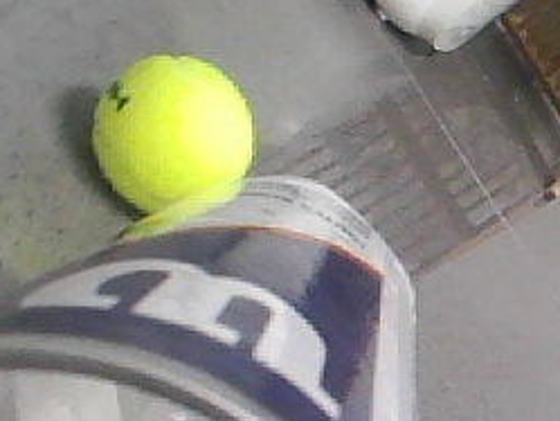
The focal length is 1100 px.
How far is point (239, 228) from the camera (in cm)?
16.8
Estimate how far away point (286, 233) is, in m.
0.18
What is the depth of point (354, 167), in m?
0.72
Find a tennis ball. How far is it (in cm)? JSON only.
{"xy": [172, 120], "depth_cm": 43.9}
